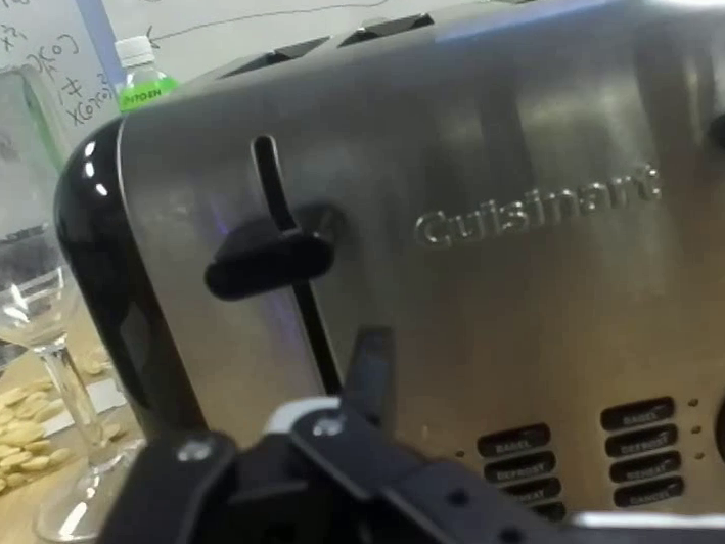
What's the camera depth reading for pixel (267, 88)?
About 0.214 m.
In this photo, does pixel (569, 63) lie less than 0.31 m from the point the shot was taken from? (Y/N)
Y.
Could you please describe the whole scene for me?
A brushed-metal Cuisinart toaster with black trim fills most of the view, with the dark gripper in front of it at the bottom. To the left are a clear stemmed glass and some pale, flat, seed-like pieces on the table. Behind them are a clear bottle with a white cap and green label, and a whiteboard with handwriting on it.
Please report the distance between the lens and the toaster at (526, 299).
About 0.216 m.
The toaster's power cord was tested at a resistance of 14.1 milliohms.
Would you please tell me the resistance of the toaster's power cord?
14.1 milliohms
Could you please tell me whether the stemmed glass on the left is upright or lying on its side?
The stemmed glass is standing upright on its base.
